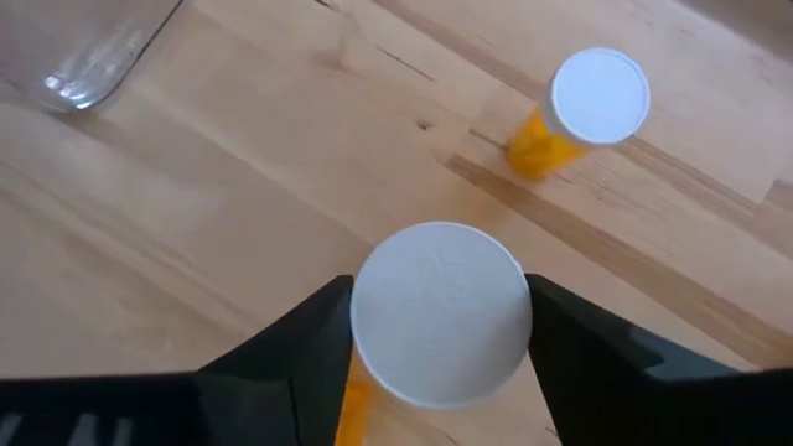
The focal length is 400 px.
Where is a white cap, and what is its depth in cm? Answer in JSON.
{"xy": [596, 109], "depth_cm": 10.6}
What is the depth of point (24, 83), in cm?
17.0
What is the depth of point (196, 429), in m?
0.038
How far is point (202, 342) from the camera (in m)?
0.161
